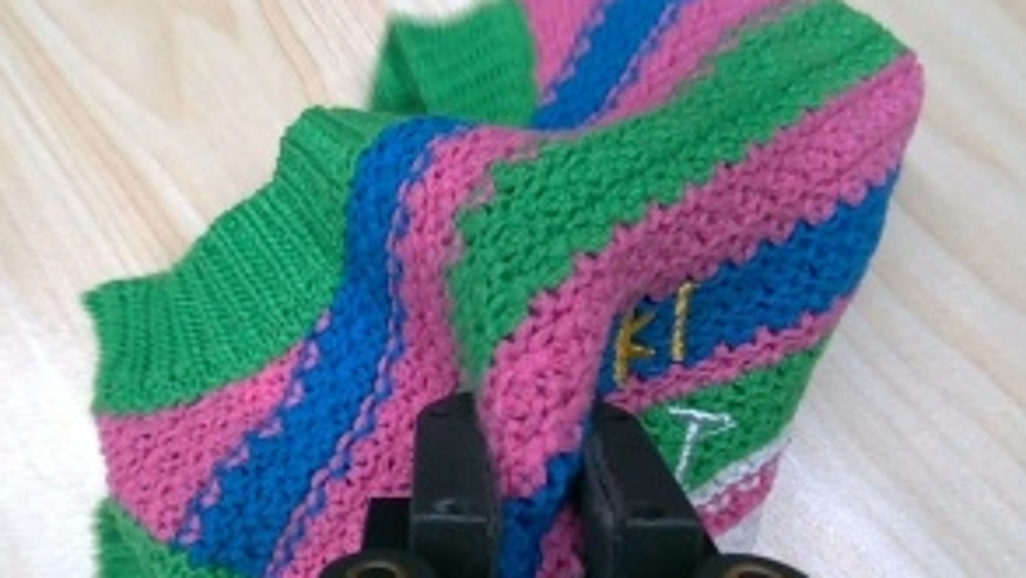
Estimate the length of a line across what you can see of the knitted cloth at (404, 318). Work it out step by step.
Actual size: about 11.6 cm
Edges: (198, 242), (776, 457)
Size in pixels = sqrt((776 - 198)^2 + (457 - 242)^2) = 617 px
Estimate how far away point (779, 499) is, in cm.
14.6
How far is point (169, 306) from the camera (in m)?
0.15
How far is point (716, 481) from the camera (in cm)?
12.3
